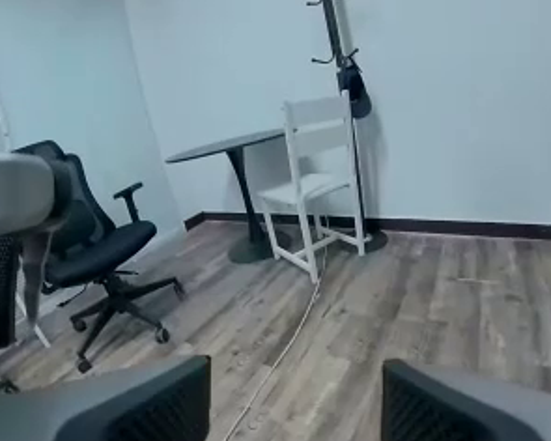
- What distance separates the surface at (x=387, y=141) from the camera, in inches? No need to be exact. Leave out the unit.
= 59
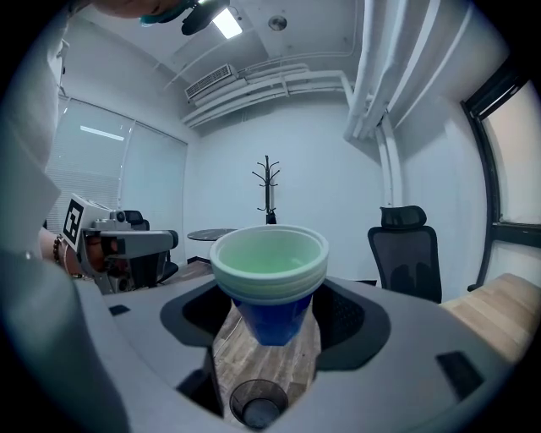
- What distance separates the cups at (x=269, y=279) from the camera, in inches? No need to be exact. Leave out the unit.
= 2
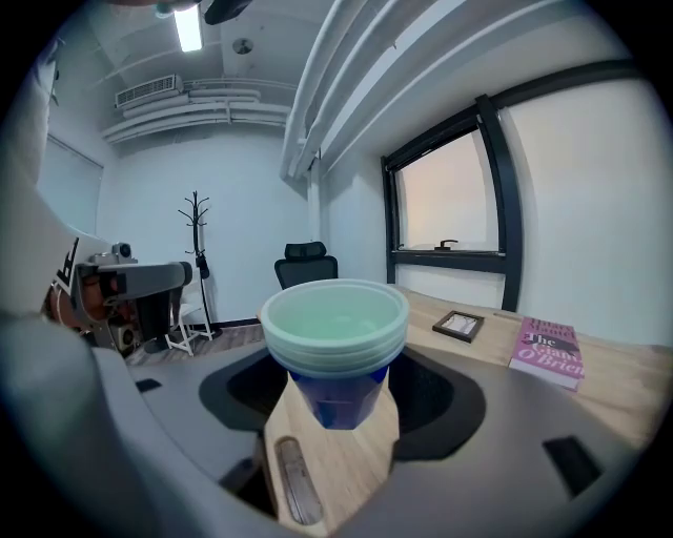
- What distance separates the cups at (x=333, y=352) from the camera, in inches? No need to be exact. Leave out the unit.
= 2
